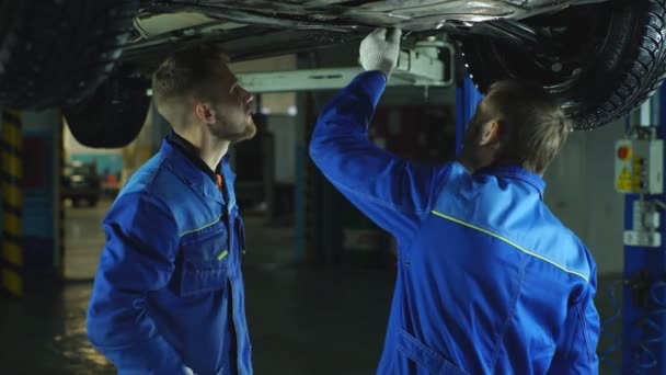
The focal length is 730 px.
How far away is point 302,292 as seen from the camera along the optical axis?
6.86m

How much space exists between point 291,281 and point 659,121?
14.6 ft

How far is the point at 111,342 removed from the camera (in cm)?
155

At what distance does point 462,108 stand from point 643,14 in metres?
1.08

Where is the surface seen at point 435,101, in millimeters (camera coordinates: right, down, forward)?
(1312, -1101, 9375)

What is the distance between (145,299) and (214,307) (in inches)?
8.2

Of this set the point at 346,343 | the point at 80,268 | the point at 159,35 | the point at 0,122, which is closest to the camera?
the point at 159,35

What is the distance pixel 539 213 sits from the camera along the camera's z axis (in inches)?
62.7

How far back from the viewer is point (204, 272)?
171 centimetres

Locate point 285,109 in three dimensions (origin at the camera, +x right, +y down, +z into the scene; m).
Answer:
(-0.90, -1.48, 13.84)

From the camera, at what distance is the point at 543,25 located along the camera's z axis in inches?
95.0

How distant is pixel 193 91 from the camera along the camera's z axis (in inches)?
71.8

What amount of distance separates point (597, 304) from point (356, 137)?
5583 mm

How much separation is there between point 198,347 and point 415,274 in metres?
0.54

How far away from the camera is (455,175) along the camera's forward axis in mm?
1537

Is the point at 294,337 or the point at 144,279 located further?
the point at 294,337

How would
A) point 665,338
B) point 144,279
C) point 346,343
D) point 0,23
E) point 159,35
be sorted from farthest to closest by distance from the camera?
point 346,343
point 665,338
point 159,35
point 144,279
point 0,23

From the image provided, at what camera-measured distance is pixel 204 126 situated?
1.85 meters

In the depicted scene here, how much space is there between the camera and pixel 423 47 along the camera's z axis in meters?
2.95

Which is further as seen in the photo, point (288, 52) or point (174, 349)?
point (288, 52)

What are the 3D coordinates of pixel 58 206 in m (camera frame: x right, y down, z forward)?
(-2.77, 0.19, 7.38)

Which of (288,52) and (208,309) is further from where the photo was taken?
(288,52)

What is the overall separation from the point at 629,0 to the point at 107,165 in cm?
1945
